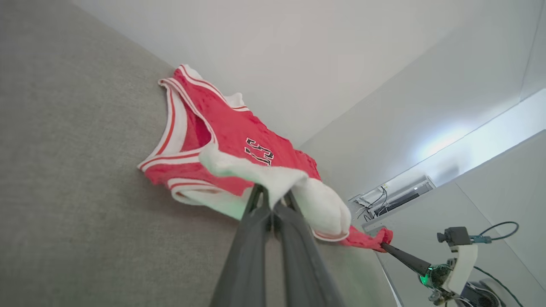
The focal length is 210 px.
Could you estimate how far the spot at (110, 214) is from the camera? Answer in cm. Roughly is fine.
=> 15 cm
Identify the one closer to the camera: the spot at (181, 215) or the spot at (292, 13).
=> the spot at (181, 215)
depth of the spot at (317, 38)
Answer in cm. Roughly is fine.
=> 57 cm
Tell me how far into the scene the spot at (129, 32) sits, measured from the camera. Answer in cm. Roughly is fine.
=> 44 cm
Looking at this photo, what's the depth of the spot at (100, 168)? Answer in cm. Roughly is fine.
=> 16 cm
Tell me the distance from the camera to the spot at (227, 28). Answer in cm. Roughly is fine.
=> 50 cm
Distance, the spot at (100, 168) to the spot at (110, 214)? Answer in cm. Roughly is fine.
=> 4 cm
